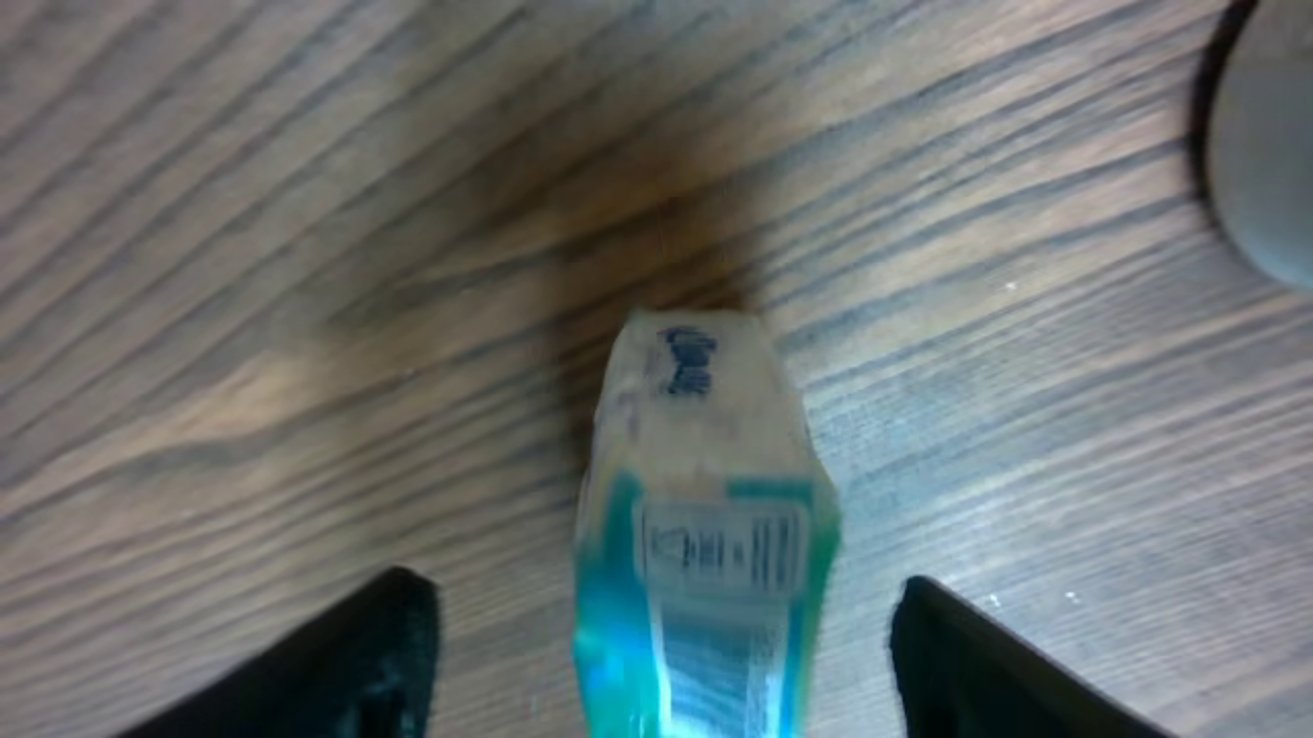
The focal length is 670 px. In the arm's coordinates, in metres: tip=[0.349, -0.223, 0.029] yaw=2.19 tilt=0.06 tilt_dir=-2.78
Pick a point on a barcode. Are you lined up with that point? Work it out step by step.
Barcode: pixel (723, 654)
Spot straight below the gripper: (652, 605)
Error right in the picture ~ 0.008 m
Error up in the picture ~ 0.008 m, after correcting for the viewing angle (in raw pixels, the point is below the landing spot)
Picture right, in the arm's axes = (cos(yaw), sin(yaw)) = (cos(2.19), sin(2.19)) = (-0.580, 0.814)
Picture up, in the arm's axes = (-sin(yaw), cos(yaw)) = (-0.814, -0.580)
Move = error right * picture right + error up * picture up = 0.008 * (-0.580, 0.814) + 0.008 * (-0.814, -0.580) = (-0.011, 0.002) m
Target = tip + move = (0.349, -0.223) + (-0.011, 0.002) = (0.338, -0.221) m
Length of the move = sqrt((-0.011)**2 + 0.002**2) = 0.011 m
Lined up (within 0.02 m)? 0.011 < 0.02, so yes
